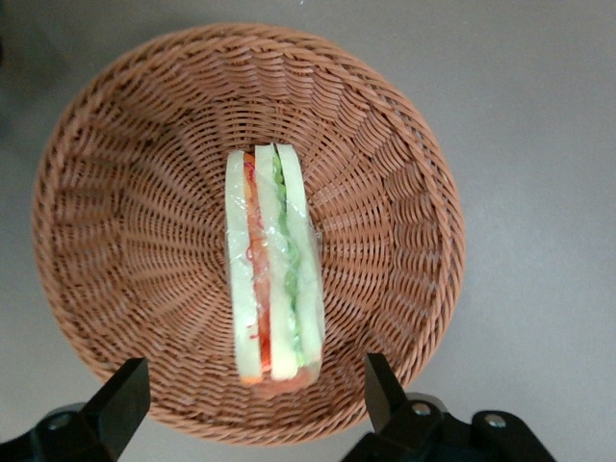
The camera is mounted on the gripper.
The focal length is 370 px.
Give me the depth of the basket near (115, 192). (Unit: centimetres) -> roughly 28.5 cm
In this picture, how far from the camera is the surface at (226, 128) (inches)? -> roughly 10.7 in
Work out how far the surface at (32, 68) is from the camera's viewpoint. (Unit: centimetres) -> roughly 28.5 cm
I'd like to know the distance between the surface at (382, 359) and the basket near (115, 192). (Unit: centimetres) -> roughly 24.2 cm
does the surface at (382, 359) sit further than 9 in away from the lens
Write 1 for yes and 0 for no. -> 0
